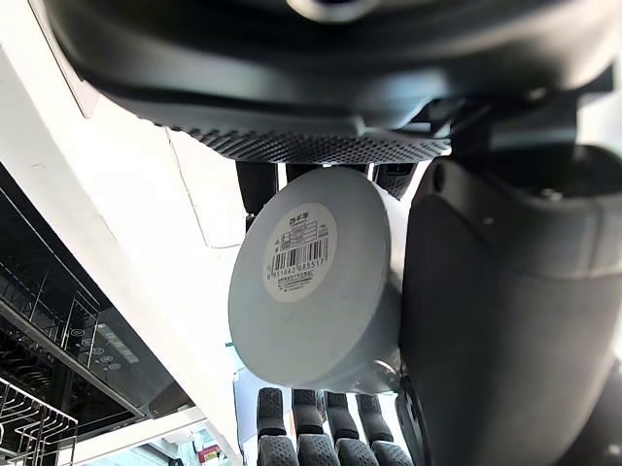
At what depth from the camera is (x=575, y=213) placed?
3.8 cm

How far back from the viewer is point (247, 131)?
68mm

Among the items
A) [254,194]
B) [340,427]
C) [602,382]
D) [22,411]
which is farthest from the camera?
[22,411]

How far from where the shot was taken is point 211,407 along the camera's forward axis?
1.833 feet

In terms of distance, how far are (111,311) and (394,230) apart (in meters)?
0.414

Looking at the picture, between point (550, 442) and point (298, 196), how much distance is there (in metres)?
0.086

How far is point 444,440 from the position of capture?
61mm

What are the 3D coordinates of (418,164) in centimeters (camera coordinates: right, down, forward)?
(3.7, -3.3, 11.7)

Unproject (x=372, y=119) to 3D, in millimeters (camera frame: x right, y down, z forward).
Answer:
(9, -24, 55)

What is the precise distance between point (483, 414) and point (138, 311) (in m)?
0.376

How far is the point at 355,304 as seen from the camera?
0.233ft

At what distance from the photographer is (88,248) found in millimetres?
259

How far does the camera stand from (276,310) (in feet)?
0.290

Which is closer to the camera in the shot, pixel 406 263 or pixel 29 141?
pixel 406 263

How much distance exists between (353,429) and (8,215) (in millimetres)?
328

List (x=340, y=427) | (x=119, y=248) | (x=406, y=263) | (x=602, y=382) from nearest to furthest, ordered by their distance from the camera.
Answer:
1. (x=602, y=382)
2. (x=406, y=263)
3. (x=340, y=427)
4. (x=119, y=248)

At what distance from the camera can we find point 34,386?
0.420 meters

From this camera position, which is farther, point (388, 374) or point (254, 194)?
point (254, 194)

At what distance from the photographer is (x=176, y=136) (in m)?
0.708

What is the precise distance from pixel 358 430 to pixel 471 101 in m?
0.178

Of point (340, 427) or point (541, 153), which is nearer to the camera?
point (541, 153)

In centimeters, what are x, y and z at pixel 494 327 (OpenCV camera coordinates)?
(2.8, 1.3, 4.8)

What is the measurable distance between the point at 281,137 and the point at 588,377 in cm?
7.5
